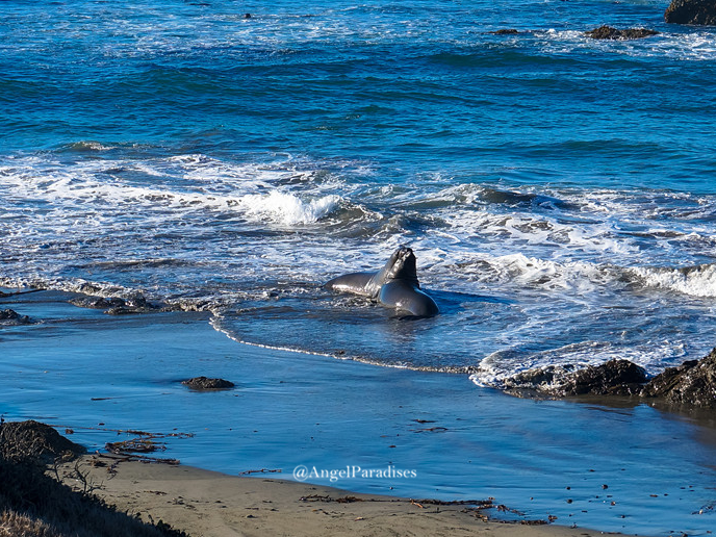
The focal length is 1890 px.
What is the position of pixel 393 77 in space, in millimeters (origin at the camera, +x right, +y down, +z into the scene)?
(1052, -5596, 55338)

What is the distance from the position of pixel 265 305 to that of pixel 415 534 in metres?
12.5

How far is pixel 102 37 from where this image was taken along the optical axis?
6822 centimetres

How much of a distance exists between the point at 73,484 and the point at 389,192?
24721mm

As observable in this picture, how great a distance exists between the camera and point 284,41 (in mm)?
66547

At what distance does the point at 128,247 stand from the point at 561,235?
6.39 metres

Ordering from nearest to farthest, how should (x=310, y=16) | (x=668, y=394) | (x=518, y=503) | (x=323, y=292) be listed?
(x=518, y=503), (x=668, y=394), (x=323, y=292), (x=310, y=16)

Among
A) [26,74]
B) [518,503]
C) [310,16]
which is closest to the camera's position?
[518,503]

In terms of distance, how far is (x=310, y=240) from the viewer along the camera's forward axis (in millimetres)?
28389

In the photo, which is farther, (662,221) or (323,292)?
(662,221)

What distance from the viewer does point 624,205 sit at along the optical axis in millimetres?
31303

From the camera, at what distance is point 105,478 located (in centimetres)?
1019

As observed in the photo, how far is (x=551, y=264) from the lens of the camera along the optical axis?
967 inches

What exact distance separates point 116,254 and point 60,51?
1503 inches

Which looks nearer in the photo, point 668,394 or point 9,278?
point 668,394

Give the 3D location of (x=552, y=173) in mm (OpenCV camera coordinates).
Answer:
(3764, -1847, 36629)

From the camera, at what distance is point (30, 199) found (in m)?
32.8

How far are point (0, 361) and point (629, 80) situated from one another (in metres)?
39.5

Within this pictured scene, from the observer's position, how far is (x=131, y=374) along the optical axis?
15.7m

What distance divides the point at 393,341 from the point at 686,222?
1106cm

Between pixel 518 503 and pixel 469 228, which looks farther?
pixel 469 228

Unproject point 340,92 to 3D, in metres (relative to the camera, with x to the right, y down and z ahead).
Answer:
(-0.48, -4.94, 52.84)

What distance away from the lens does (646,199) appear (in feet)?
105
